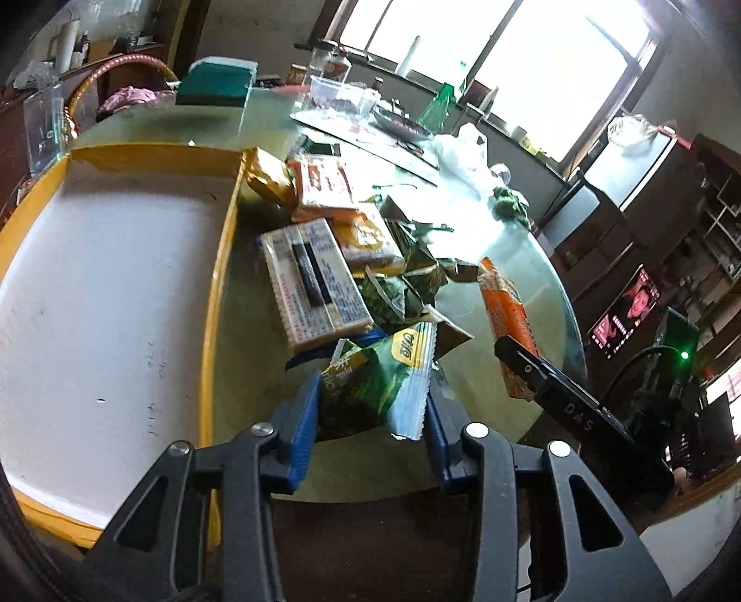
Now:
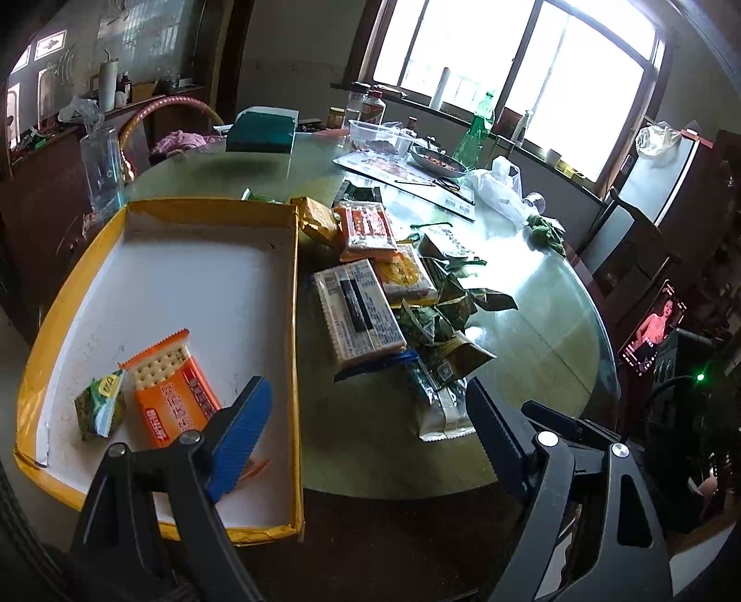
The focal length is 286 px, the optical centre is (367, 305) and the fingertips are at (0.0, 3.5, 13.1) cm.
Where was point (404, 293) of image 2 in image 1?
[367, 260]
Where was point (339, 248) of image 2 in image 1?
[291, 206]
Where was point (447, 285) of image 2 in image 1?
[415, 253]
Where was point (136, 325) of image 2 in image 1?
[60, 289]
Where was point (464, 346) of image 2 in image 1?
[440, 324]
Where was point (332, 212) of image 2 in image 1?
[286, 166]
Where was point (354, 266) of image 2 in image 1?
[309, 226]
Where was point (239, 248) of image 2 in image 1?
[176, 199]
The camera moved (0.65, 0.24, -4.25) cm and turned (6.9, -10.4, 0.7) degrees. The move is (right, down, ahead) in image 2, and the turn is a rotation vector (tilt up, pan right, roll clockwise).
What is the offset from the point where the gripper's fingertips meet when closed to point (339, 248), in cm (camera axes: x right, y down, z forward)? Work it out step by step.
In image 1: (291, 206)
Lens distortion: small
Without the rotation = (291, 206) rotated by (-6.9, 10.4, -0.7) degrees = (345, 246)
Shift in x = 345 − 339 = 6 px, too small to triangulate
Depth ≈ 31.1 cm
Right of the camera = (x − centre x) × depth ÷ focal length = (339 − 367) × 31.1 ÷ 286 = -3.0 cm
Down from the camera = (y − centre y) × depth ÷ focal length = (248 − 305) × 31.1 ÷ 286 = -6.2 cm
From the fingertips = (right, down, depth) − fingertips = (-3.0, -6.2, 31.1) − (0.0, 3.5, 13.1) = (-3.0, -9.7, 18.0) cm
Is that point where the fingertips would close? no
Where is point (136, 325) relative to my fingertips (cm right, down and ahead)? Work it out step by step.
In image 1: (60, 289)
Lens distortion: too large to triangulate
Depth ≈ 19.1 cm
Right of the camera ≈ -20.4 cm
Down from the camera ≈ 1.7 cm
From the fingertips = (right, down, depth) − fingertips = (-20.4, 1.7, 19.1) − (0.0, 3.5, 13.1) = (-20.4, -1.8, 6.0) cm
Is that point where the fingertips would close? no
